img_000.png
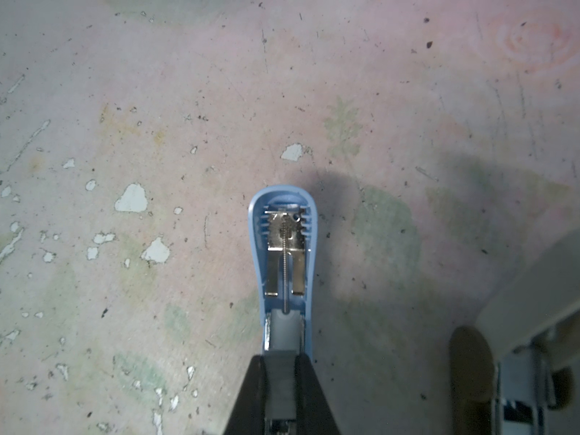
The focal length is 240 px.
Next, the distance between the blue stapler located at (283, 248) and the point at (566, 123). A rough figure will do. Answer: approximately 155 millimeters
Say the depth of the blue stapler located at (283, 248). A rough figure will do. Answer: approximately 110 millimeters
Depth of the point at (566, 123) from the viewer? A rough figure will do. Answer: approximately 133 millimeters
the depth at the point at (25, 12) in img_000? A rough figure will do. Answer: approximately 185 millimeters
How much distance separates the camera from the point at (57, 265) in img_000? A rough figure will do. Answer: approximately 141 millimeters
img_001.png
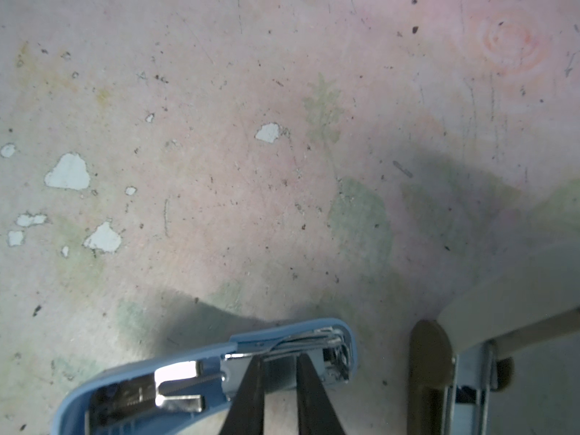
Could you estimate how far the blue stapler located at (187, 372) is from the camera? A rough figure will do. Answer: approximately 96 millimeters
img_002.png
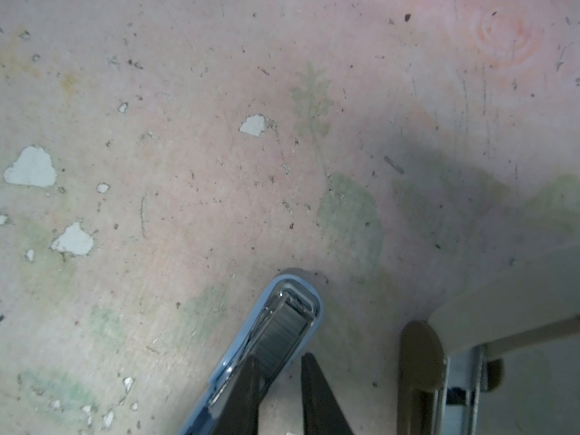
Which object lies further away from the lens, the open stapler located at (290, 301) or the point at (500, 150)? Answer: the point at (500, 150)
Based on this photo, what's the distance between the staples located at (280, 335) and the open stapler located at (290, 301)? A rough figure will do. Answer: approximately 15 millimeters
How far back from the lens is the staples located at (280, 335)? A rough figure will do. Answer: approximately 110 millimeters
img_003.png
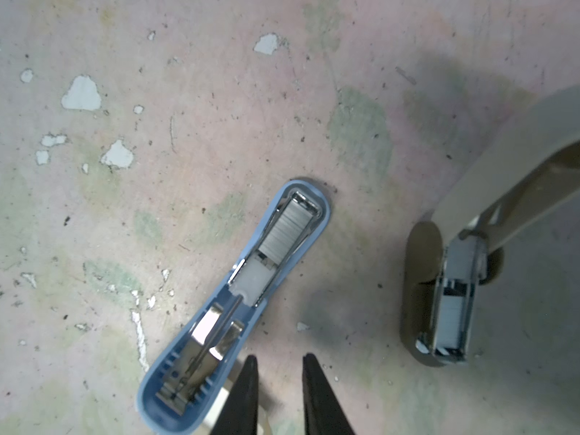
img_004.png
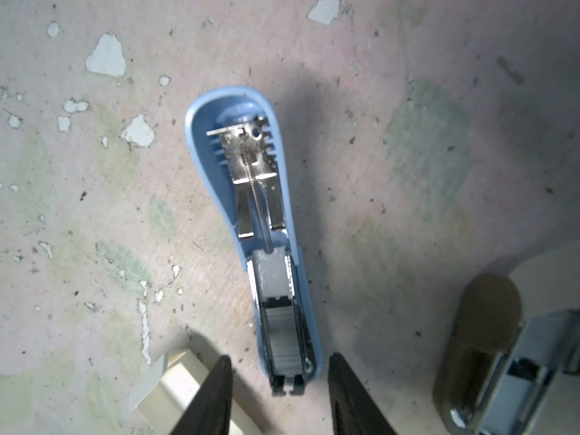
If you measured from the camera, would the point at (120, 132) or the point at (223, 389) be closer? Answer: the point at (223, 389)
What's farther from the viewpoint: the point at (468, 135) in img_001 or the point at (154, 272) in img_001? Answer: the point at (468, 135) in img_001
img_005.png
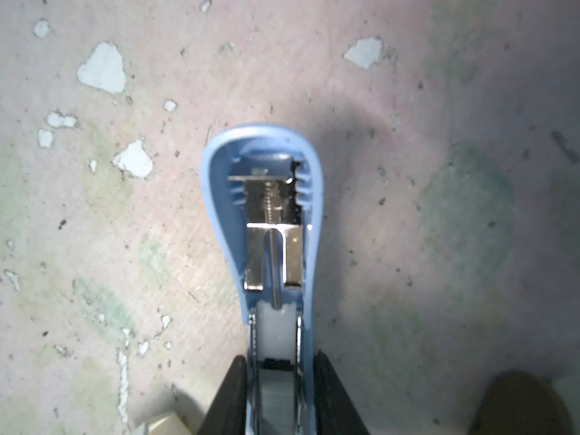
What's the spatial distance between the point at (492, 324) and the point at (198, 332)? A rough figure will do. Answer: approximately 111 millimeters
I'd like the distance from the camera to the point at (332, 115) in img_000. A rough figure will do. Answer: approximately 145 millimeters
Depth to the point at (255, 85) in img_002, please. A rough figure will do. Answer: approximately 120 millimeters
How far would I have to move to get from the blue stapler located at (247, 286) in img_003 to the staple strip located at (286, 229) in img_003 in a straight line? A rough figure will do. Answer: approximately 34 millimeters
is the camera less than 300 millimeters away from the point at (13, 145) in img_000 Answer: yes
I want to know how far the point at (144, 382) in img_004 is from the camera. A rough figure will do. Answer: approximately 115 millimeters
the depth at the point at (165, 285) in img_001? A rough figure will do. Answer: approximately 115 millimeters
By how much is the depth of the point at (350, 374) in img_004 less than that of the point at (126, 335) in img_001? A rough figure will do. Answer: 30 millimeters
